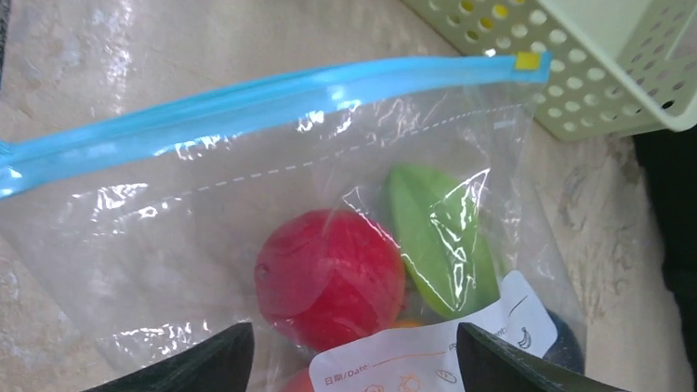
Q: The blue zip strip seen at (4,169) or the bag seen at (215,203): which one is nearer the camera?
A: The blue zip strip.
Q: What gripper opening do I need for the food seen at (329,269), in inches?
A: 2.8 inches.
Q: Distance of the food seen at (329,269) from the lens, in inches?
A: 7.0 inches.
